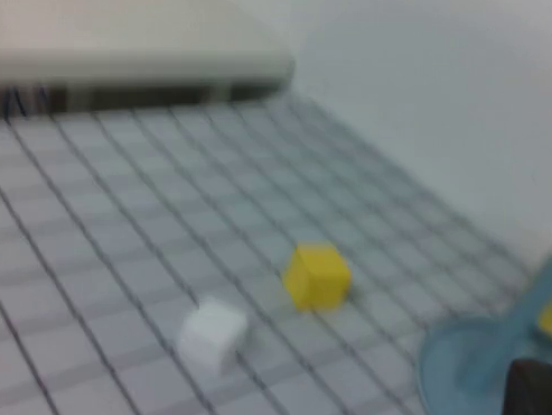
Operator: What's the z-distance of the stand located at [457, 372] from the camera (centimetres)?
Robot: About 46.3 cm.
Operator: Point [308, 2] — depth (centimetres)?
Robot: About 79.1 cm.
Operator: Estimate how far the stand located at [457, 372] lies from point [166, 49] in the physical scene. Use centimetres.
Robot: About 47.2 cm.
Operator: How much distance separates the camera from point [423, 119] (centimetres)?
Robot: About 70.1 cm.
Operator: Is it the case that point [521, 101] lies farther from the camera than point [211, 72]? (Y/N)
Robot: N.
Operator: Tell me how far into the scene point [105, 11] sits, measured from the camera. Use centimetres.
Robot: About 79.1 cm.
